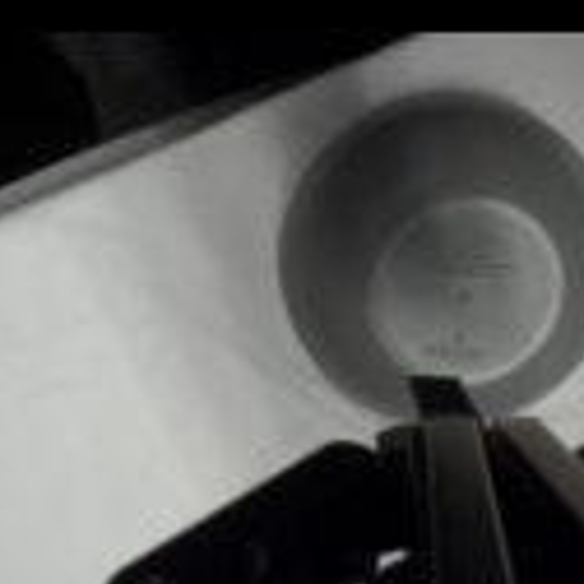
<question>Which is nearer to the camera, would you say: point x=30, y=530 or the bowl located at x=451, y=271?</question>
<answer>The bowl located at x=451, y=271</answer>
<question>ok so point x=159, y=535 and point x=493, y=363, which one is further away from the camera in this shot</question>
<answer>Point x=159, y=535</answer>
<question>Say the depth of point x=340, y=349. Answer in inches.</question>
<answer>About 10.7 in</answer>
